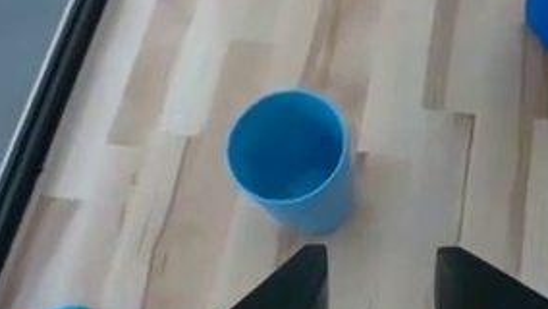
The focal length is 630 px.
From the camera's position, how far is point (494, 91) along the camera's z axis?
48.6 cm

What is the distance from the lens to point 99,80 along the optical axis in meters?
0.601

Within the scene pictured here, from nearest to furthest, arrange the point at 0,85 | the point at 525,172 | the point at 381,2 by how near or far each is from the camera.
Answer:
the point at 525,172
the point at 381,2
the point at 0,85

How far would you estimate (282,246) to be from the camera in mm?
478

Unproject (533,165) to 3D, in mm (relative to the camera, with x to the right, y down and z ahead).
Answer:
(194, 8, 452)

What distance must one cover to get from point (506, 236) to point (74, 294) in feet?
1.099

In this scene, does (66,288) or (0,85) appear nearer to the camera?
(66,288)

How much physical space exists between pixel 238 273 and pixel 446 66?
0.237m

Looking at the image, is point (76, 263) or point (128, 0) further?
point (128, 0)

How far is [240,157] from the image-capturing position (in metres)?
0.421

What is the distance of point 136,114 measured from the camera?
0.569 m

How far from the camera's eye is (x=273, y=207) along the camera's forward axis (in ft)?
1.304

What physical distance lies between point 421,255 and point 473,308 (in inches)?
14.84

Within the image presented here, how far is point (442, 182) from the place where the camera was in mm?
465

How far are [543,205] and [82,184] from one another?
37.5 centimetres

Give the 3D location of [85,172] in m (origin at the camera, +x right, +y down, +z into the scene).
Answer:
(-0.161, 0.016, 0.553)

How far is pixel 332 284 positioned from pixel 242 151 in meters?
0.120

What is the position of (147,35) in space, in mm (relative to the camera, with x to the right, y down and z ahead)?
(-119, -113, 609)

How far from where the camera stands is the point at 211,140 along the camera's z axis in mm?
538

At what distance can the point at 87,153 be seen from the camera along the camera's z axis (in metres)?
0.562

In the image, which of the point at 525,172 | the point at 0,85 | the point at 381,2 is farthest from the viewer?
the point at 0,85

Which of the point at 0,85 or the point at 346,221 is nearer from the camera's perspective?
the point at 346,221

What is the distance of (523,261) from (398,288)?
9.0 cm
